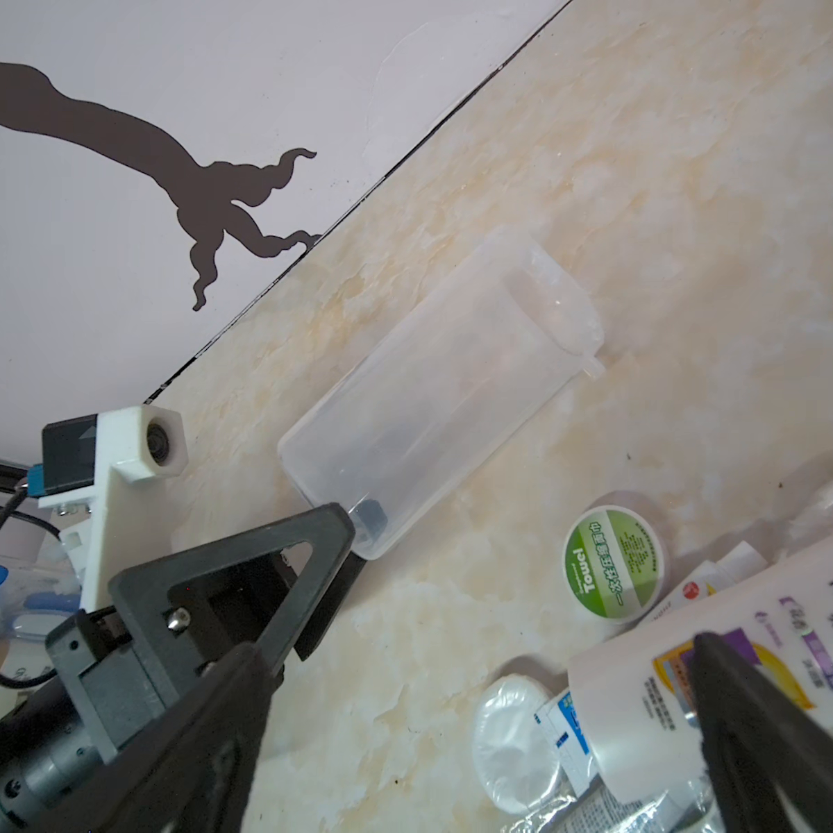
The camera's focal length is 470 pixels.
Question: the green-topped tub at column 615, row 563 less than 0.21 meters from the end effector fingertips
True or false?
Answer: true

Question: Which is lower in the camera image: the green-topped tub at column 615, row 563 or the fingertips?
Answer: the fingertips

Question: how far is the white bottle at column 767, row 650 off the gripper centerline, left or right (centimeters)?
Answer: 9.0 to the right

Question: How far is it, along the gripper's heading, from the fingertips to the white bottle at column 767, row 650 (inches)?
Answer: 1.4

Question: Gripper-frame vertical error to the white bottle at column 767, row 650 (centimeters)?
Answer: 4.3 down

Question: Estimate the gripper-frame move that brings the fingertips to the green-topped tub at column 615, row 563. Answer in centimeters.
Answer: 6.1 to the right, 6.8 down and 9.7 forward

